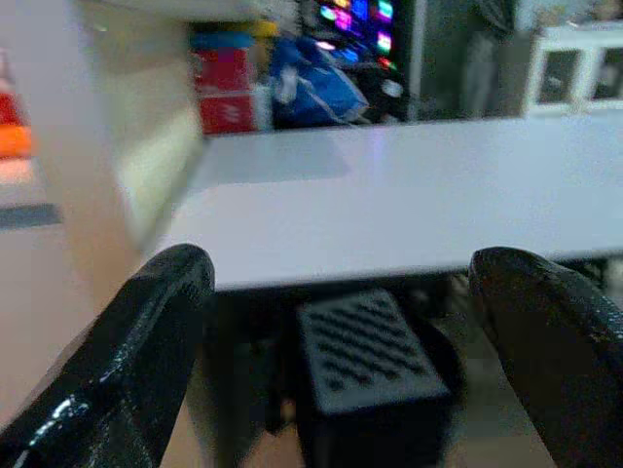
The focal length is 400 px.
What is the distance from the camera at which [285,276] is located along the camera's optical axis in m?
0.399

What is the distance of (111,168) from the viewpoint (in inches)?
18.52

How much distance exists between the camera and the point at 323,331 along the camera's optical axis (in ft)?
2.975

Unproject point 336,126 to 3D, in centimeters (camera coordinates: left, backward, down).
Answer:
(-6.3, -101.4, -26.8)

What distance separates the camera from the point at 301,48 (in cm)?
102.4

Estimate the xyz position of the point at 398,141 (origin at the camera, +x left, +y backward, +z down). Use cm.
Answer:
(-18.5, -83.7, -18.8)

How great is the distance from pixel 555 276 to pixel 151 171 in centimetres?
58.7

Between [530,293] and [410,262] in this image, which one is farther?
[410,262]

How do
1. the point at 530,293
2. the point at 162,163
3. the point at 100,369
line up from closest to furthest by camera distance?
1. the point at 100,369
2. the point at 530,293
3. the point at 162,163

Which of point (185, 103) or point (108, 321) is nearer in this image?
point (108, 321)

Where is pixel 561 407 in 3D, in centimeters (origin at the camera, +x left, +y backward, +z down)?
(-4.5, -7.1, 3.2)

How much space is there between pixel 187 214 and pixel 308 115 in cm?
55.8

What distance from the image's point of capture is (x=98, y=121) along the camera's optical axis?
0.446 meters

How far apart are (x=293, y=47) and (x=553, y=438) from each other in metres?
1.075

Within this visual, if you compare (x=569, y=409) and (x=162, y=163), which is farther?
(x=162, y=163)

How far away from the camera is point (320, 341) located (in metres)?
0.880

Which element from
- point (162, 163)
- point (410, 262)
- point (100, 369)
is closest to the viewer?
point (100, 369)

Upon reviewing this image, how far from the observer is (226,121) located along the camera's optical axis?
0.952 meters

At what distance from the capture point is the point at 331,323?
93.1 cm

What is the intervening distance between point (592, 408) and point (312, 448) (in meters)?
0.827

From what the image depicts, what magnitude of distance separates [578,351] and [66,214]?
1.833 feet

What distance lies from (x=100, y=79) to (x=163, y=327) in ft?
1.566

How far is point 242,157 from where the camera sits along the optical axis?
78.3cm
